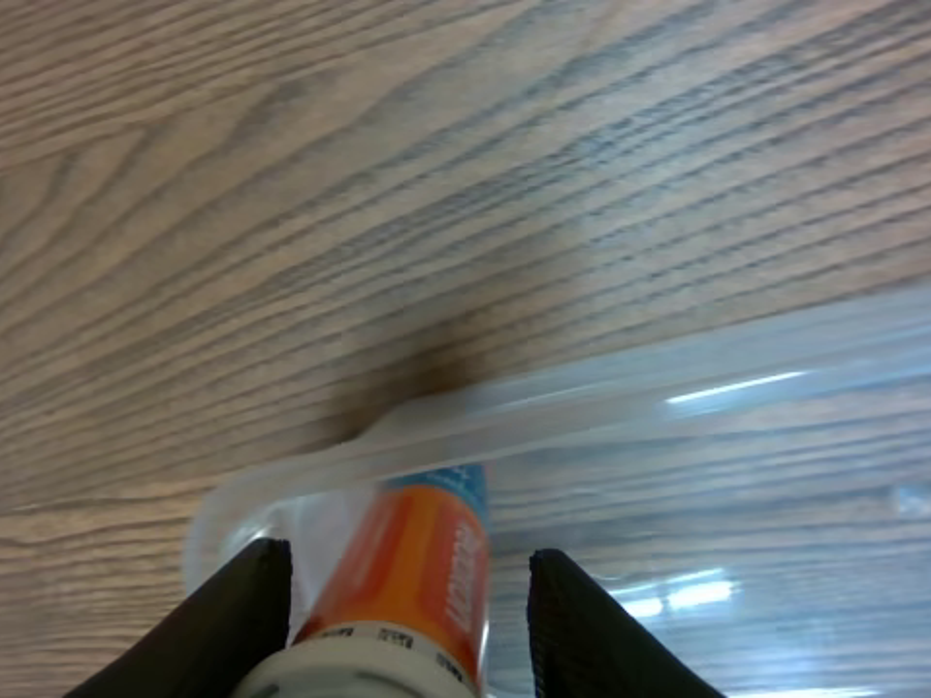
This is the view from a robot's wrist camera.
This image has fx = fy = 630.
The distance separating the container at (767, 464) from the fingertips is 14 centimetres.
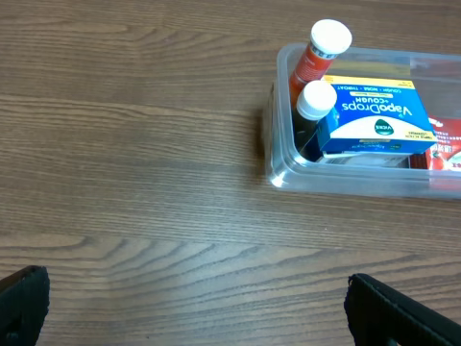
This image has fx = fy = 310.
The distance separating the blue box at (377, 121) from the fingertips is 29 centimetres.
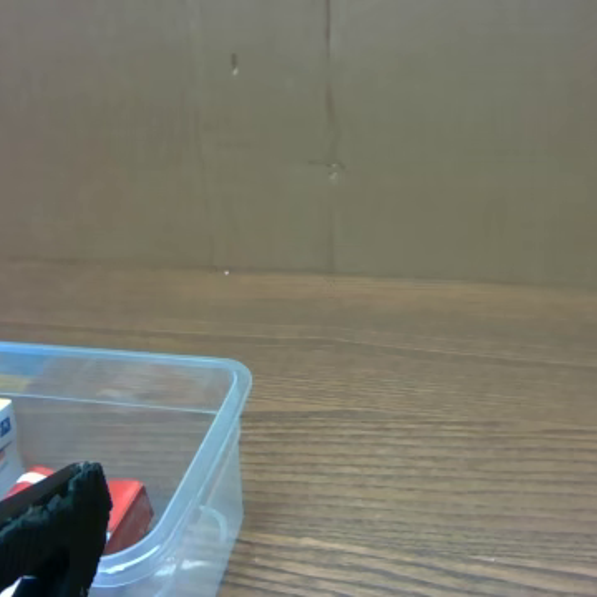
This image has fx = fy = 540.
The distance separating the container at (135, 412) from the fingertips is 25 centimetres.
